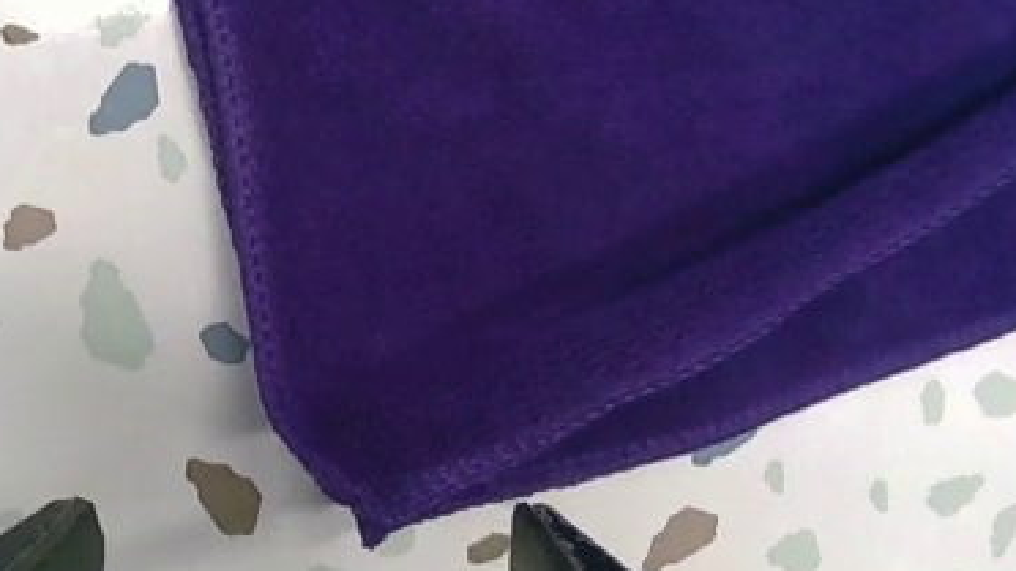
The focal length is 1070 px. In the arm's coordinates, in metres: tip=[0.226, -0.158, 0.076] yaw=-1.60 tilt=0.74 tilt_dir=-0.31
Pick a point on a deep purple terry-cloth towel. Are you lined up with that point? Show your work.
Deep purple terry-cloth towel: at (689, 58)
Going straight down, the gripper lands at: (231, 427)
Gap right in the image ≈ 0.094 m
Gap up in the image ≈ 0.075 m
Image right, in the arm's axes = (cos(yaw), sin(yaw)) = (cos(-1.60), sin(-1.60)) = (-0.029, -1.000)
Image up, in the arm's axes = (-sin(yaw), cos(yaw)) = (1.000, -0.029)
Move = gap right * image right + gap up * image up = 0.094 * (-0.029, -1.000) + 0.075 * (1.000, -0.029) = (0.072, -0.096) m
New position = tip + move = (0.226, -0.158) + (0.072, -0.096) = (0.298, -0.254) m
Distance to move = sqrt(0.072^2 + (-0.096)^2) = 0.120 m
Lined up (within 0.02 m)? 0.120 >= 0.02, so no
